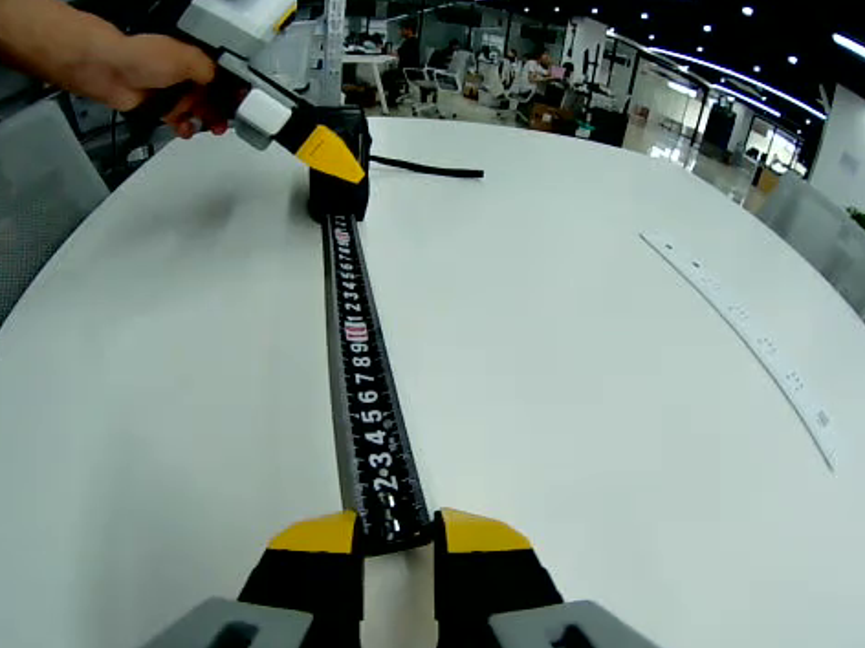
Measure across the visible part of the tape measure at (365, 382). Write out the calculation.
Physical span ~ 2.6 cm
Endpoints: (333, 391), (393, 375)
Span in the image = sqrt((393 - 333)**2 + (391 - 375)**2) = 62 px
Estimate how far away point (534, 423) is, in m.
0.17
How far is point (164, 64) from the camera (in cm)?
17.2
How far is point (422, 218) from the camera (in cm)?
30.9
